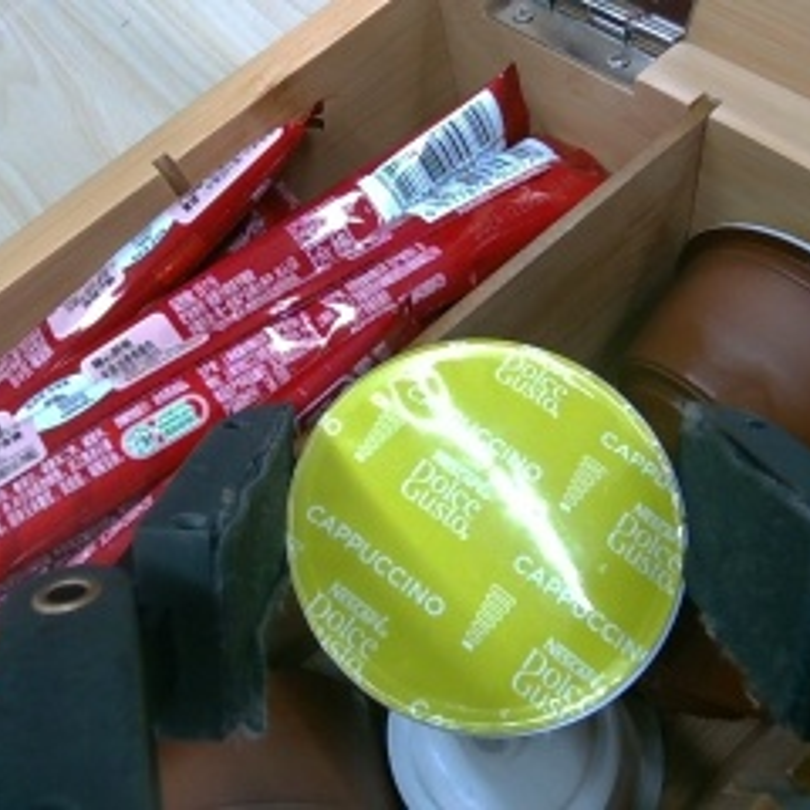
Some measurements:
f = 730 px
Does the lid near 487,514 measure less than 10 cm from side to side?
Yes
Tell me the distance from the viewpoint to the lid near 487,514. Reply in plain English.
In this image, the depth of the lid near 487,514 is roughly 8.4 cm.
distance camera the hinge
Reply in plain English.
The hinge is at a depth of 13.2 cm.
